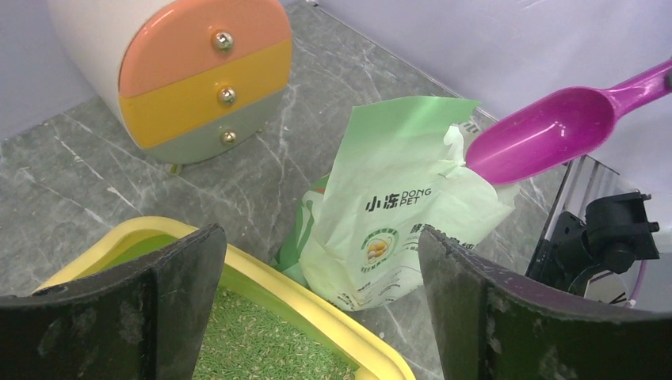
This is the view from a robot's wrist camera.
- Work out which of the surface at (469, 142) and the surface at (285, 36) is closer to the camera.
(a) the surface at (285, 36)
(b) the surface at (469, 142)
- (b)
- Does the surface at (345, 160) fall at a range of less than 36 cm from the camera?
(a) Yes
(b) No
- (a)
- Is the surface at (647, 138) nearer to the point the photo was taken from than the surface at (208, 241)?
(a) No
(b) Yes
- (a)
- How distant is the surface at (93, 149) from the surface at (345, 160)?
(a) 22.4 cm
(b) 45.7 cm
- (b)
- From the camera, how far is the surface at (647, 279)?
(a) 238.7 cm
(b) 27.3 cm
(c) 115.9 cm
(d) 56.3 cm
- (d)
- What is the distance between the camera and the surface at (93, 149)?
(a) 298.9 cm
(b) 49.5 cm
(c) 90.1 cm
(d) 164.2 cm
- (b)
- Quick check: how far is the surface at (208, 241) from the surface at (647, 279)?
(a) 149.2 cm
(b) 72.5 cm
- (b)
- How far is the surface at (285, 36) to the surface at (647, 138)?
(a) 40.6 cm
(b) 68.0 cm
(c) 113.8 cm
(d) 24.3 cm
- (b)
